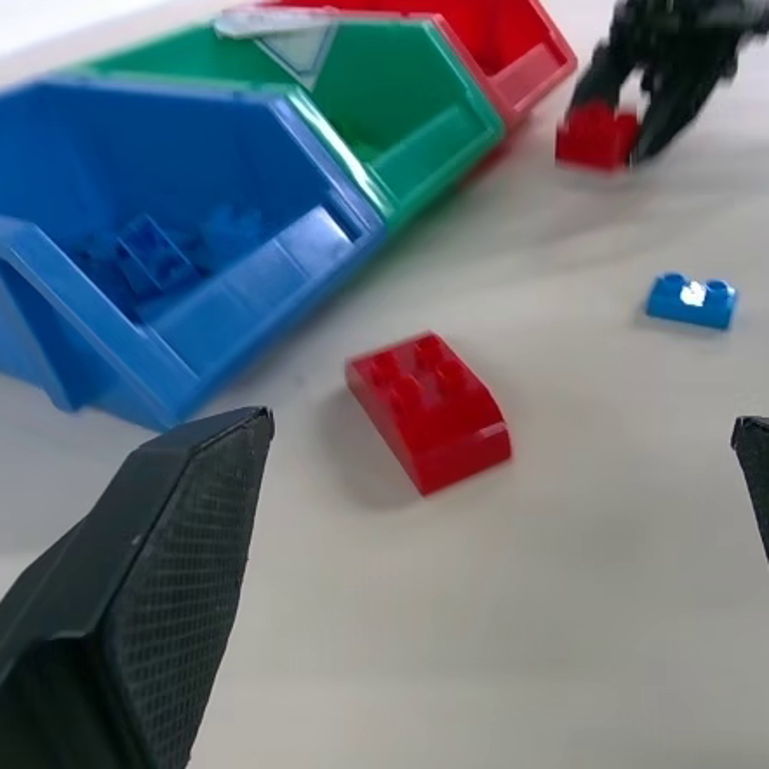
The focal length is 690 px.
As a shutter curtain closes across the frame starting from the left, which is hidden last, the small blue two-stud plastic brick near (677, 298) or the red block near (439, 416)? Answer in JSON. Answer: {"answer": "the small blue two-stud plastic brick"}
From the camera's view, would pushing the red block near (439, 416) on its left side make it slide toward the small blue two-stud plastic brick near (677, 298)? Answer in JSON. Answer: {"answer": "yes"}
